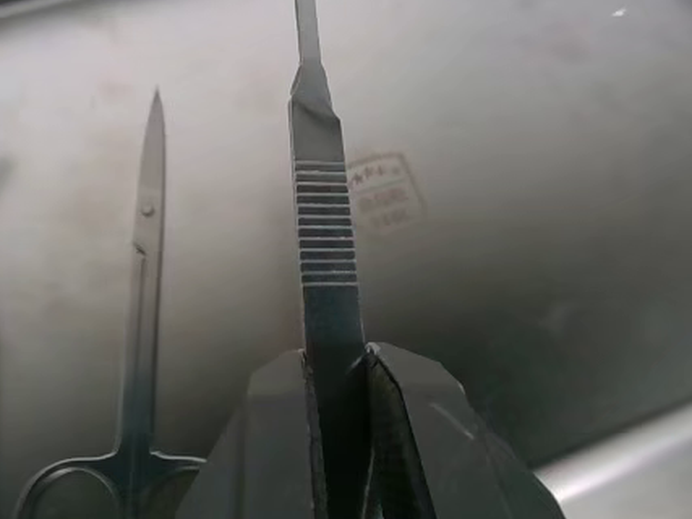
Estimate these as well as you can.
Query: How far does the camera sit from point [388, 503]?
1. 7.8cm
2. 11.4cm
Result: 1
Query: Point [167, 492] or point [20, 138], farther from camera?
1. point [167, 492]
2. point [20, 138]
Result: 2
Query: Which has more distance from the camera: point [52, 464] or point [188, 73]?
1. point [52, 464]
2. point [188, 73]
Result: 2
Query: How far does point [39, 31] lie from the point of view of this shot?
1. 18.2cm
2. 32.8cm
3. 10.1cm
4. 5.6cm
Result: 1
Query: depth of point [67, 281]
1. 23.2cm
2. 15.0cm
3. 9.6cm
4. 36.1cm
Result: 2
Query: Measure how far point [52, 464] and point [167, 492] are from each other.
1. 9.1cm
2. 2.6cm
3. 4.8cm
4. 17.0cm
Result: 2
